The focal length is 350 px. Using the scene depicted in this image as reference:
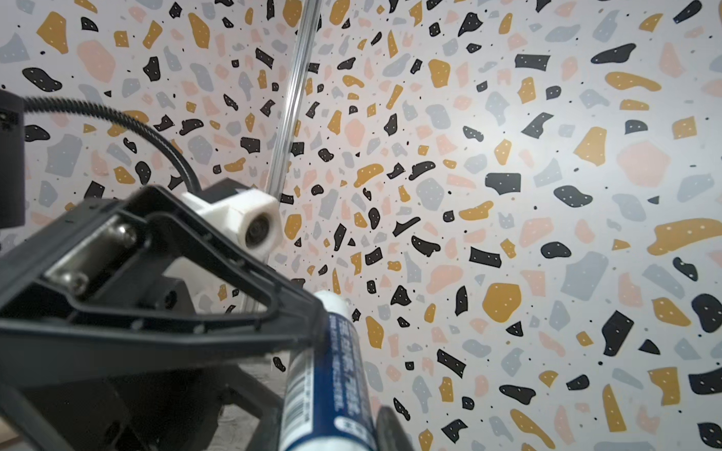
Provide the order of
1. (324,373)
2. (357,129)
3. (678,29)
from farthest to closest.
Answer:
(357,129)
(678,29)
(324,373)

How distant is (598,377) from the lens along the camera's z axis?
1.726 ft

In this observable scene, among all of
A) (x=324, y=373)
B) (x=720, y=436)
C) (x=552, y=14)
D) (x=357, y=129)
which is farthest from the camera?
(x=357, y=129)

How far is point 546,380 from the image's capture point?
0.559m

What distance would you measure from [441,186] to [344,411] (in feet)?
2.069

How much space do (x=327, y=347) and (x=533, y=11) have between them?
0.721 meters

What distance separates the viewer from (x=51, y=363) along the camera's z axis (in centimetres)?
7.9

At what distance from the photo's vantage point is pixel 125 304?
0.102 metres

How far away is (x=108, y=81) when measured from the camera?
587mm

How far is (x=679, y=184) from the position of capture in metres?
0.507

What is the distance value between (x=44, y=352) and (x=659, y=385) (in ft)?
2.109

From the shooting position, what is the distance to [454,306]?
646mm

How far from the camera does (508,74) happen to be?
2.111 ft

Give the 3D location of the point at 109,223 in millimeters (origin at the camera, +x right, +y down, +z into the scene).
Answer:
(-81, -1, 103)

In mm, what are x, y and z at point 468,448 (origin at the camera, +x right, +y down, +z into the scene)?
(179, 355, 607)

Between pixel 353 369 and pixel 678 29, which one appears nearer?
pixel 353 369

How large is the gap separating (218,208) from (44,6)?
0.626m

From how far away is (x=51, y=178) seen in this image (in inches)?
21.40

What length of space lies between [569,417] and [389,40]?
733 millimetres

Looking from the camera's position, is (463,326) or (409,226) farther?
(409,226)

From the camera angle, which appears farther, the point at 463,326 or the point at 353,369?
the point at 463,326

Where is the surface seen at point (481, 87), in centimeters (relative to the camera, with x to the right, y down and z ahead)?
(21.8, -23.9, 66.6)

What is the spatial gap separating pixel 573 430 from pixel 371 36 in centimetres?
79.1
